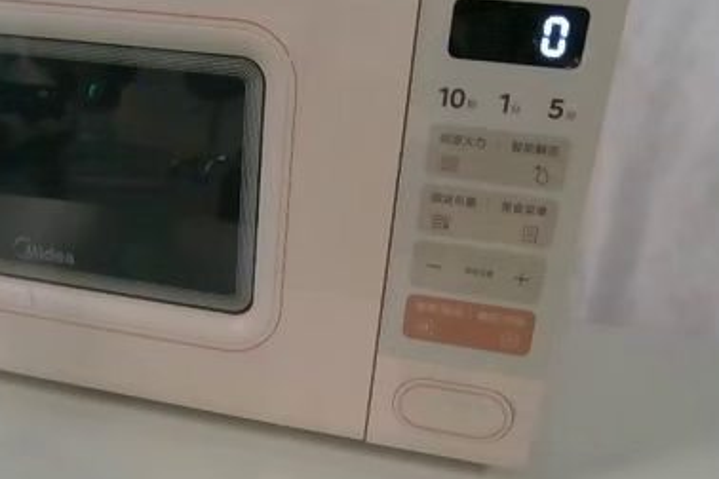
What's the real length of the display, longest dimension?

about 0.051 metres

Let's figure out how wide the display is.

about 0.024 metres

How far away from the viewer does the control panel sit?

about 0.322 metres

